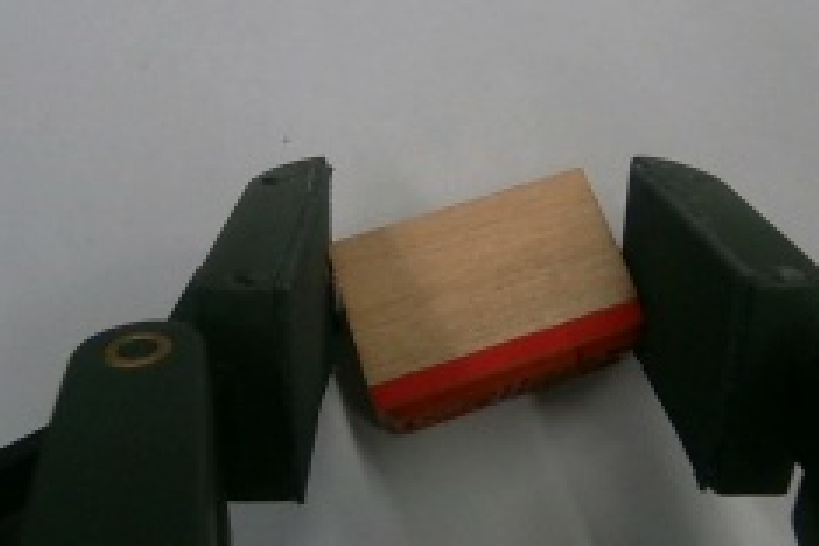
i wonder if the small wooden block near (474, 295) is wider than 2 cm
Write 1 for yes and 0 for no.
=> 1
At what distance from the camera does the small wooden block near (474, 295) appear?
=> 9.5 cm
